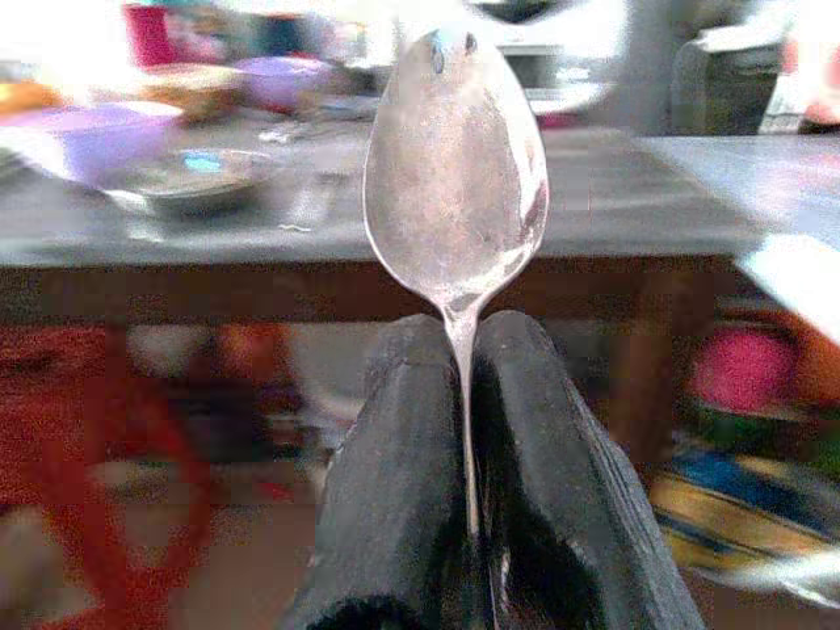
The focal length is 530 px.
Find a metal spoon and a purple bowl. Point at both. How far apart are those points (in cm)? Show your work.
Metal spoon: at (456, 177), depth ≈ 11.3 cm
Purple bowl: at (278, 79), depth ≈ 79.5 cm
Difference in the image plane ≈ 38.0 cm
Depth difference = 79.5 − 11.3 = 68.2 cm
Total distance = √(difference in the image plane² + depth difference²) = √(38.0² + 68.2²) = 78.1 cm
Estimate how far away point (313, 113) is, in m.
0.789
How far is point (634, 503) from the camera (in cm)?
6.0
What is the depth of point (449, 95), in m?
0.114
